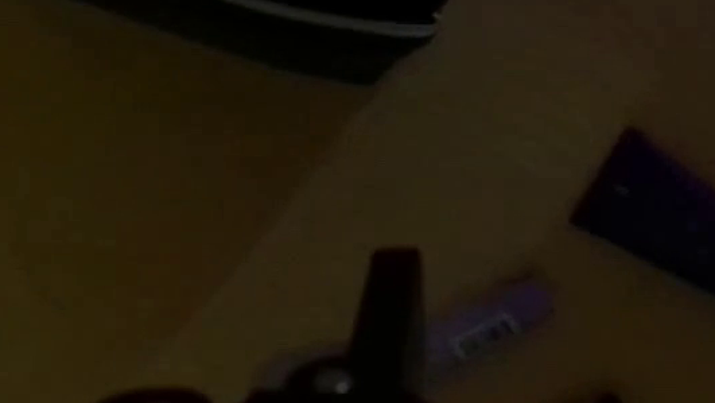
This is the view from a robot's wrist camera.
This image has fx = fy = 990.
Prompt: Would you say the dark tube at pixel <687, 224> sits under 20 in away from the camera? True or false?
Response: true

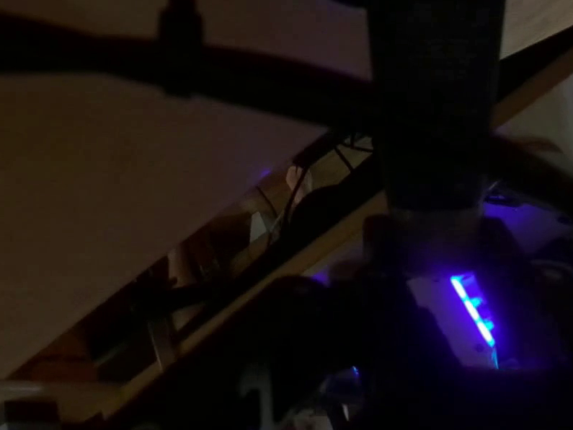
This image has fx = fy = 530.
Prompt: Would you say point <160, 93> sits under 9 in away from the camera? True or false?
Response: false

